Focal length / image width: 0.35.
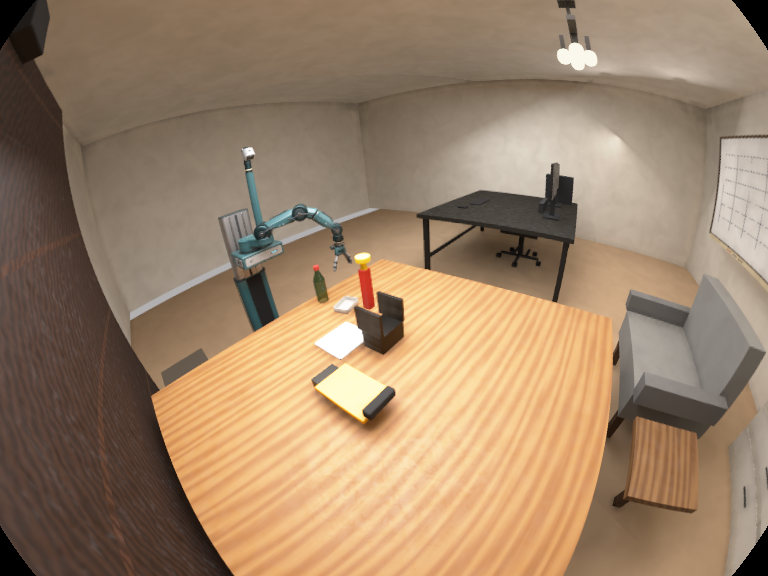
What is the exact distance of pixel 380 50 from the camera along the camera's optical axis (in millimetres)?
2590

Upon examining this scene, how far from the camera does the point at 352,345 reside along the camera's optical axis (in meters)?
1.167

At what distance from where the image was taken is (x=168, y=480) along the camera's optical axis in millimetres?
608

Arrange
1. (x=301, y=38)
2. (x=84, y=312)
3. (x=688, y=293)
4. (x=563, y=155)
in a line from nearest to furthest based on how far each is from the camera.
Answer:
(x=84, y=312) → (x=301, y=38) → (x=688, y=293) → (x=563, y=155)

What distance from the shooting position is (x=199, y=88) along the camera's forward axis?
2.381 m

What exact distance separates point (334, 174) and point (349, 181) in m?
0.539

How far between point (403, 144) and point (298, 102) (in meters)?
2.650

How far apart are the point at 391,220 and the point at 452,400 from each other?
5455 millimetres

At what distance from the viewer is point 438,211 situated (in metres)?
3.181

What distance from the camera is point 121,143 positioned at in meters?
2.457

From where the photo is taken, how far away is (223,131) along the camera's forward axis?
3858 mm

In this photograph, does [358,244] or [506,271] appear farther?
[358,244]

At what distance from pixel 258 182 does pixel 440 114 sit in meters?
4.066

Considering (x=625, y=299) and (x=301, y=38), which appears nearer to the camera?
(x=301, y=38)

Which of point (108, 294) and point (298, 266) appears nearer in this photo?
point (108, 294)

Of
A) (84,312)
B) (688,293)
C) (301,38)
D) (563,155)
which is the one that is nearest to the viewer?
(84,312)

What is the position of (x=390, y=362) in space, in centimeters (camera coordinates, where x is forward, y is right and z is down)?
(107.2, 2.6, 30.1)

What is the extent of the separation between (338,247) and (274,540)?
140.2 cm

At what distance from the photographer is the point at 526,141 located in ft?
13.583

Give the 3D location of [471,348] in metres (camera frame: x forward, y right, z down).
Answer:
(1.090, 0.369, 0.255)

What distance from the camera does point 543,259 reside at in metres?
3.533

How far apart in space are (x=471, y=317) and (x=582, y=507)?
3.207 feet

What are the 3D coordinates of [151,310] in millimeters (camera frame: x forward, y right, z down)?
(3279, -3773, 365)
